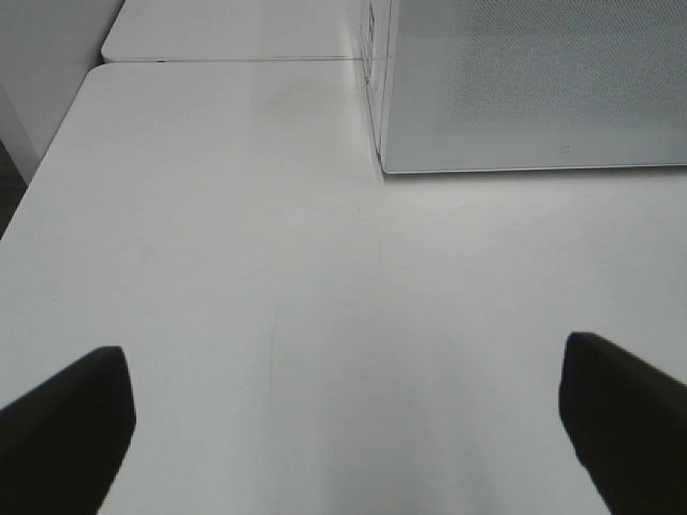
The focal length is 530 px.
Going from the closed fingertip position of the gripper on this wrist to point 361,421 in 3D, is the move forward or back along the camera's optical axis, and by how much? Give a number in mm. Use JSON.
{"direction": "forward", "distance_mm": 257}

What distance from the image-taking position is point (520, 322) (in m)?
0.43

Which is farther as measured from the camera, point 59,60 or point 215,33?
point 215,33

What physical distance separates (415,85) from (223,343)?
0.882 ft

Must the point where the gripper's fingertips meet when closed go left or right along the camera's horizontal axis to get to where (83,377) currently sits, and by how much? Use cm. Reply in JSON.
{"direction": "left", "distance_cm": 4.9}

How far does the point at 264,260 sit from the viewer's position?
48.0 cm

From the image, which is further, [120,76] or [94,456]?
[120,76]

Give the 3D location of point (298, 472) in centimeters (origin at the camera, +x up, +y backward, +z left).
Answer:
(-15.8, -35.4, 2.8)

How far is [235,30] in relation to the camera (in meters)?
0.77

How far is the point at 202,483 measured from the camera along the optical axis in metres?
0.35

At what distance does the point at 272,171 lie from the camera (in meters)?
0.56

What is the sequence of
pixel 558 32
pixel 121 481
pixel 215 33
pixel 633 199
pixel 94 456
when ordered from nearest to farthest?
pixel 94 456, pixel 121 481, pixel 558 32, pixel 633 199, pixel 215 33

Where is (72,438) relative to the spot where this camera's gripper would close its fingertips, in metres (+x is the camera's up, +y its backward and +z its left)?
(-0.005, 0.024, 0.048)

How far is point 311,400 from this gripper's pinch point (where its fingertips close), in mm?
283

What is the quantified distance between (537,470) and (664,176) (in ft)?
1.18

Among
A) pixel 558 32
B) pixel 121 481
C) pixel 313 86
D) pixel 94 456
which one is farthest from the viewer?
pixel 313 86

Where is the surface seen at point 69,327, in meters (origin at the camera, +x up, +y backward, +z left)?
(-0.075, -0.430, 0.219)

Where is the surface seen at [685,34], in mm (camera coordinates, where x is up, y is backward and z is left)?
(165, -441, -284)

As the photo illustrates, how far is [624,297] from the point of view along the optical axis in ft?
1.48

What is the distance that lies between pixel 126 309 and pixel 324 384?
0.18 metres

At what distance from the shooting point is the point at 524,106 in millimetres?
485

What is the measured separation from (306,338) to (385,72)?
24.0 cm

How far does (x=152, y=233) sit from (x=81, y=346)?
0.12 metres

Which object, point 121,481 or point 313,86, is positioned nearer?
point 121,481

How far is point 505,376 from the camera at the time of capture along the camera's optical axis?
0.40 metres

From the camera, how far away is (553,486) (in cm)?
34.8

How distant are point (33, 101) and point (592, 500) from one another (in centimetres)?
62.5
